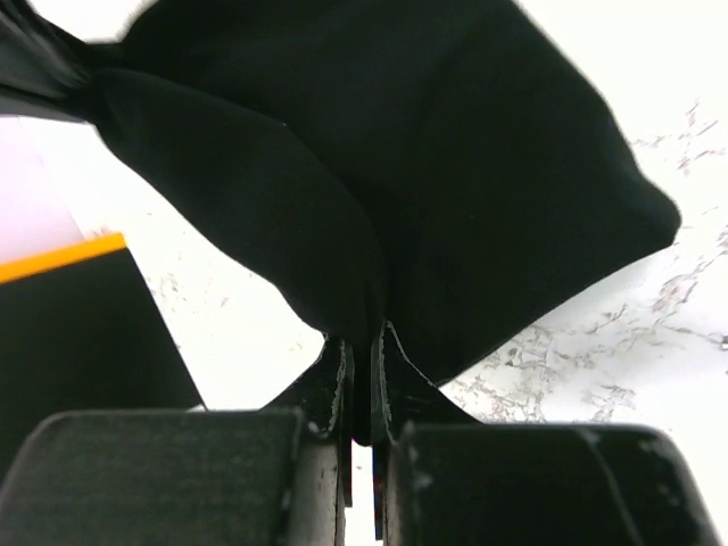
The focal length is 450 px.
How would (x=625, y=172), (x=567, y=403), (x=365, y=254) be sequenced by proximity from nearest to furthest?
1. (x=365, y=254)
2. (x=625, y=172)
3. (x=567, y=403)

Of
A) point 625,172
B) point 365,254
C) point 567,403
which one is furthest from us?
point 567,403

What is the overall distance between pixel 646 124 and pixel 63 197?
64.3 centimetres

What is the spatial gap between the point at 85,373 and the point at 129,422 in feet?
1.615

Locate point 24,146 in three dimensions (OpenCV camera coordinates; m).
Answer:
(-0.451, -0.168, 0.574)

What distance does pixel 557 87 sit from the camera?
0.183m

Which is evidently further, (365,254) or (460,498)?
(365,254)

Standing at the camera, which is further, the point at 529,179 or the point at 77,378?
the point at 77,378

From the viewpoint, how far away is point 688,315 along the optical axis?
7.80 inches

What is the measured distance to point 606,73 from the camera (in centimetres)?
19.1

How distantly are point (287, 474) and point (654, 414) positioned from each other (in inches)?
9.51

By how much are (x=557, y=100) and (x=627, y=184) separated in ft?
0.146

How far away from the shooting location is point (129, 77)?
0.161 meters

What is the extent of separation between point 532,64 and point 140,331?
458mm

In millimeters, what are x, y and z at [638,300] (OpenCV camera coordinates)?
(127, 12, 209)

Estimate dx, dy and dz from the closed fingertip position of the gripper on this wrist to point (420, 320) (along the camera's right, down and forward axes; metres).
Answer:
(0.024, 0.001, 0.046)

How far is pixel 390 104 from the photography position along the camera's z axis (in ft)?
0.629

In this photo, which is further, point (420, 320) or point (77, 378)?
point (77, 378)

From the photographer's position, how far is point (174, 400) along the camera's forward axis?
0.475m

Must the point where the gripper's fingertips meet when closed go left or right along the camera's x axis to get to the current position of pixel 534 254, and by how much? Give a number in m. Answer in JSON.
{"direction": "right", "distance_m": 0.070}

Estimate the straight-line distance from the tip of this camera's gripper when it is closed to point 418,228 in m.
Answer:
0.064

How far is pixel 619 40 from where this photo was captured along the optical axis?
18.6 centimetres

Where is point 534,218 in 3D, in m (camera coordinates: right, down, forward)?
(0.069, -0.023, 0.186)

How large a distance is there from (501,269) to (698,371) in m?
0.106

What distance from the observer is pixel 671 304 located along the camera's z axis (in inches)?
7.91

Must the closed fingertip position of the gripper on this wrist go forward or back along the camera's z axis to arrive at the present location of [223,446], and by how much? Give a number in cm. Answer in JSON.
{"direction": "back", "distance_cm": 11.7}

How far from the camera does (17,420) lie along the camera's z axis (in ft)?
1.305
